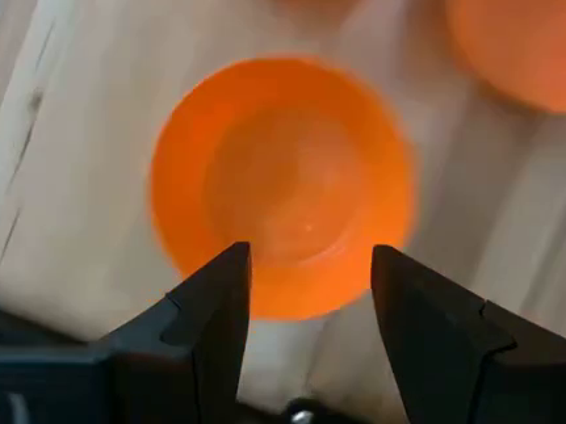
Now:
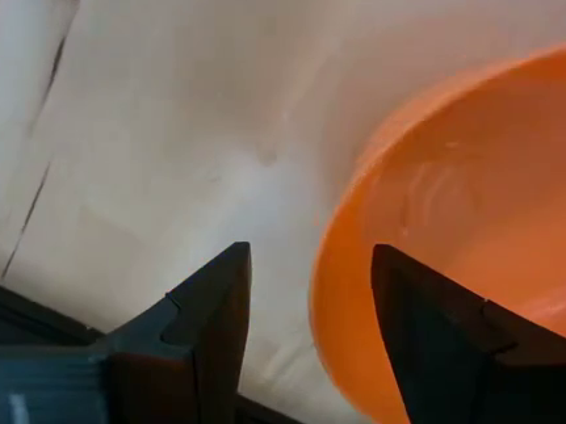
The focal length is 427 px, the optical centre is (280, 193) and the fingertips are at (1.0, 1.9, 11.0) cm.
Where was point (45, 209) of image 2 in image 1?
[17, 236]
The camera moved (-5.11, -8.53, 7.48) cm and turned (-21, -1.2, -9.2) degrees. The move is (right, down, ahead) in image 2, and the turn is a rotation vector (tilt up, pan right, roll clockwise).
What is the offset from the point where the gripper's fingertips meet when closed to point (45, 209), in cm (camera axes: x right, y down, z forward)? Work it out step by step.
Same point in image 1: (17, 236)
Lens distortion: small
Corrected for the turn = (17, 236) rotated by (21, 1.2, 9.2) degrees = (26, 33)
Disparity in y = 33 - 209 = -176 px
Pixels from centre = 33 - 193 = -160 px
Depth = (focal length * move down - pixels from centre * move ahead) / disparity = (427 * (-8.53) - (-160) * 7.48) / (-176) = (-3642.31 - (-1196.8)) / (-176) = -2445.51 / (-176) = 13.9 cm
Right of the camera = (x - centre x) * depth / focal length = (45 - 280) * 13.9 / 427 = -7.6 cm
Down from the camera = (y - centre y) * depth / focal length = (209 - 193) * 13.9 / 427 = 0.5 cm
Offset = (right, down, depth) - fingertips = (-7.6, 0.5, 13.9) - (1.0, 1.9, 11.0) = (-8.6, -1.4, 2.9) cm
Between the fingers? no
